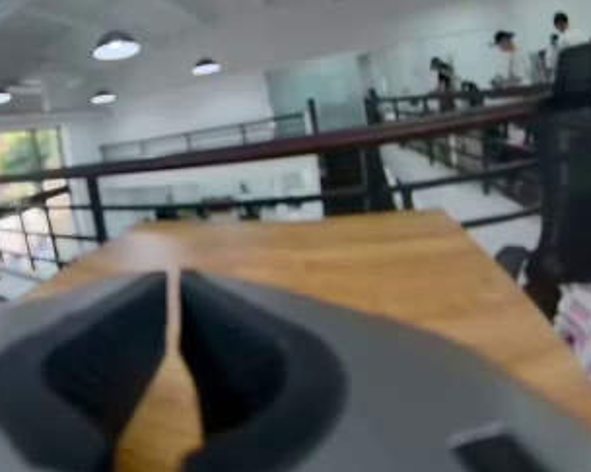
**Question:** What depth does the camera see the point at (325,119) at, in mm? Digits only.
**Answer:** 6684

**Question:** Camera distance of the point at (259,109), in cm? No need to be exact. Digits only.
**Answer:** 640

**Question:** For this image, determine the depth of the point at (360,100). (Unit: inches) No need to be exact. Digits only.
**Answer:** 256

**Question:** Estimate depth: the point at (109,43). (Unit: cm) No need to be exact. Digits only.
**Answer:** 221

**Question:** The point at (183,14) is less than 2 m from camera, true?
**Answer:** no

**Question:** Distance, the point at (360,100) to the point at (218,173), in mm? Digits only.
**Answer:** 3753

